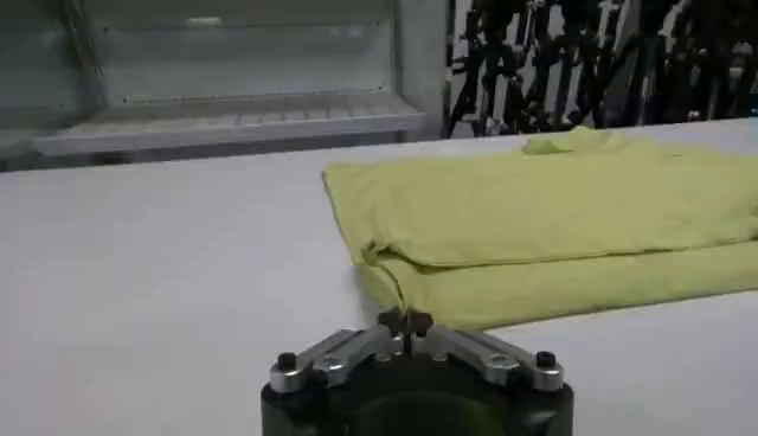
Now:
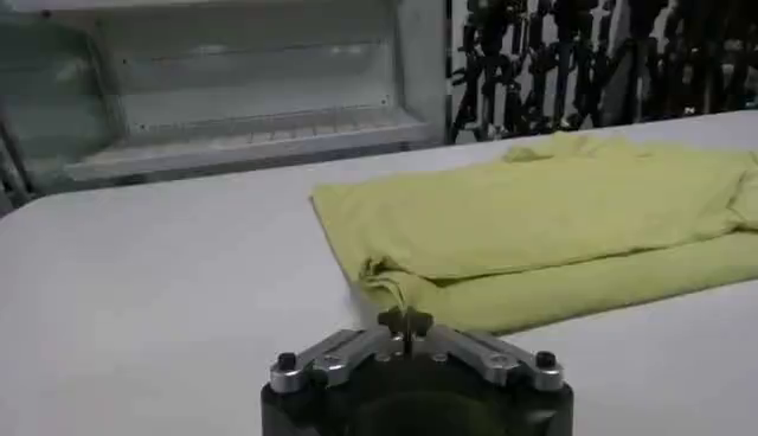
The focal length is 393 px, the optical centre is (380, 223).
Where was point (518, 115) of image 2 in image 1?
[518, 109]
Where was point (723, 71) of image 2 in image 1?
[730, 75]
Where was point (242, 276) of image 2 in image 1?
[204, 281]
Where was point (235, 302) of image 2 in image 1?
[192, 313]
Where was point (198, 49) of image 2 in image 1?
[187, 21]
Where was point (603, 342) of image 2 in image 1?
[614, 388]
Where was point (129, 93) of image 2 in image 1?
[111, 63]
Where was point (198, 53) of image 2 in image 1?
[186, 26]
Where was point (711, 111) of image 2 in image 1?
[716, 117]
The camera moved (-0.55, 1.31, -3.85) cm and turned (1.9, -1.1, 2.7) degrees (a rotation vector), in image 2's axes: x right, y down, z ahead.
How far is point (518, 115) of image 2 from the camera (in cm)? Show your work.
Same point in image 1: (518, 109)
Lens distortion: small
With the camera's turn undone = (518, 109) rotated by (-1.9, 1.1, -2.7) degrees = (520, 116)
Parallax in x = 520 - 518 = 2 px, too small to triangulate
Estimated depth ≈ 110.5 cm
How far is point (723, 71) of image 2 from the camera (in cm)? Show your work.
Same point in image 1: (730, 75)
Lens distortion: small
With the camera's turn undone = (730, 75) rotated by (-1.9, 1.1, -2.7) degrees = (732, 71)
Parallax in x = 732 - 723 = 9 px, too small to triangulate
Estimated depth ≈ 127.1 cm
